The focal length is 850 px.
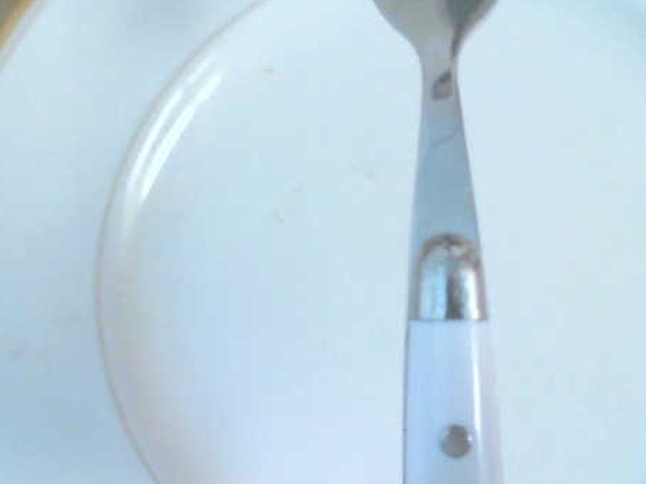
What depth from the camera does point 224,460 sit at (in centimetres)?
21.7

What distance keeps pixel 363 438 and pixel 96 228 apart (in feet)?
0.284

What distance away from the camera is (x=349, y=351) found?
0.220 m

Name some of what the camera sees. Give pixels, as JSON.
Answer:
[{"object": "fork", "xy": [448, 230]}]

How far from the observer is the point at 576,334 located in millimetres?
219

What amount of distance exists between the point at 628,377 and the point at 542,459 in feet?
0.096

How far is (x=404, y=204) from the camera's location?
22.4cm

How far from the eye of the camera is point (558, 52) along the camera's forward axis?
227 mm

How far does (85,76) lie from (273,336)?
8.4cm

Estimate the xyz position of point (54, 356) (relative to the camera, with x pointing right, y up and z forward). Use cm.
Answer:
(-6.7, -2.9, 21.1)

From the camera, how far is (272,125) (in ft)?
0.743

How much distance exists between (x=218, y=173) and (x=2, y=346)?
2.74 inches

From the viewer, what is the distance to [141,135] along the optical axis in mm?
222

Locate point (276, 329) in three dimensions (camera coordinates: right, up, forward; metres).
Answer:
(-0.012, -0.023, 0.221)

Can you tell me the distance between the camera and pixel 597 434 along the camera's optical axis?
21.7 centimetres
